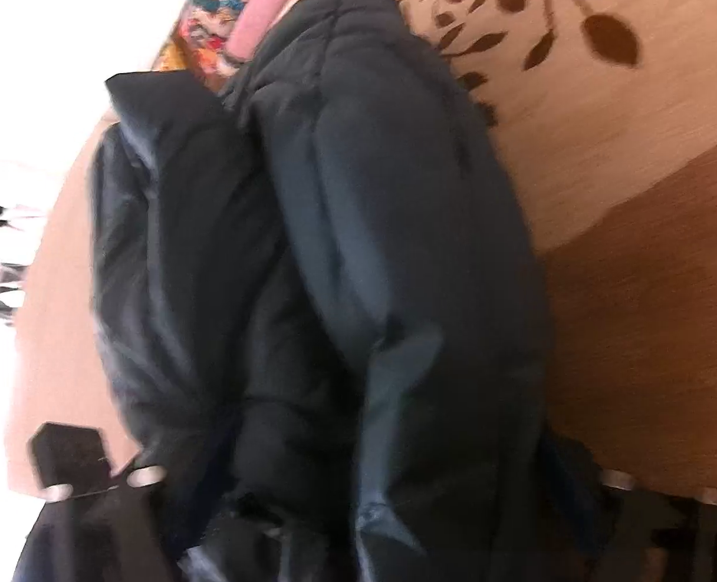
How far off is pixel x=340, y=321 from whoever took this picture? Answer in a sentence.
The estimated depth of pixel x=340, y=321 from the camera is 8.2cm.

At what distance from the camera does the blanket at x=681, y=279 appear? Answer in a sentence.
In this image, the depth of the blanket at x=681, y=279 is roughly 6.9cm.

From where this photo was taken, how far away is pixel x=299, y=212? Answer in a sentence.
Pixel x=299, y=212 sits 8.7cm from the camera.

How far does pixel x=582, y=531 sit from the blanket at x=681, y=279? Answer in a sentence.
The actual distance between the blanket at x=681, y=279 and pixel x=582, y=531 is close to 6.9cm.

Not the pixel distance, the real one: how far is pixel x=176, y=55 from pixel x=299, y=212? Answer in a sentence.
In the real scene, pixel x=176, y=55 and pixel x=299, y=212 are separated by 143.5cm, point to point.

Length of the straight line joining pixel x=124, y=350 and pixel x=340, y=321? Answer in a sentence.
The Euclidean distance from pixel x=124, y=350 to pixel x=340, y=321 measures 8.6cm.

How far from the camera would you say pixel x=197, y=243 is? Answer in a sentence.
The range from the camera to pixel x=197, y=243 is 10.3cm.

